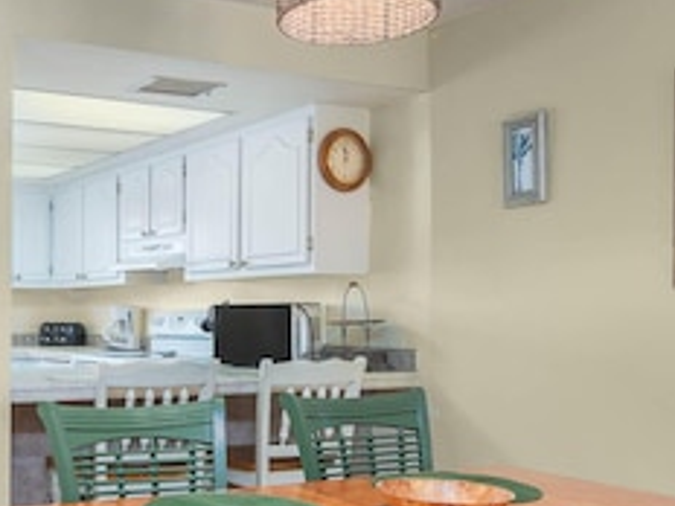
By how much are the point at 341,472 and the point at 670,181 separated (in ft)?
4.93

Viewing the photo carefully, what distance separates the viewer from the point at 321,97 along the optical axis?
412 centimetres

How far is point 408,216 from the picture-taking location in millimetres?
4178

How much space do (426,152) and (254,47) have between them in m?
0.91

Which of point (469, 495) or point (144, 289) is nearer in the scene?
point (469, 495)

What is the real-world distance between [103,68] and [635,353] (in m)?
2.10

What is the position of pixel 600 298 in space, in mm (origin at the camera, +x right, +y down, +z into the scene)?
(847, 162, 3433)

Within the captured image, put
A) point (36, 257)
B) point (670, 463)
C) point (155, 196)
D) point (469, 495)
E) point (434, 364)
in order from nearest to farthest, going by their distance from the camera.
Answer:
point (469, 495)
point (670, 463)
point (434, 364)
point (155, 196)
point (36, 257)

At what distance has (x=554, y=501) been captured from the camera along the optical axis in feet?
6.96

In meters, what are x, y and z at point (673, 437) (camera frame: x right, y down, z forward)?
(1.00, 0.59, 3.19)

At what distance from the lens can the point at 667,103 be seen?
3.29 meters

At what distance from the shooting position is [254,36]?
3609 millimetres

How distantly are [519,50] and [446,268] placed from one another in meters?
0.87

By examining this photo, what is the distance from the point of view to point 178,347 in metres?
5.33

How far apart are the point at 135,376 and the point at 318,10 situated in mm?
1251

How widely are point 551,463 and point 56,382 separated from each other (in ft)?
5.85

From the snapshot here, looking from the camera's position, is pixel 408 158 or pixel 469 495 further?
pixel 408 158

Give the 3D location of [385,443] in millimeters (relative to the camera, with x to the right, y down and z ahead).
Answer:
(115, 515, 2574)

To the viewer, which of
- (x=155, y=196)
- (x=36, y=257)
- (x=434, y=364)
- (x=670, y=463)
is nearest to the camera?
(x=670, y=463)

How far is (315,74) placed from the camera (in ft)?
12.4

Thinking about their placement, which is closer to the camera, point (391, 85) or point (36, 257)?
point (391, 85)

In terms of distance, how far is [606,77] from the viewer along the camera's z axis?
3.46 metres

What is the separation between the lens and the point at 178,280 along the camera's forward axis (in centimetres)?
553
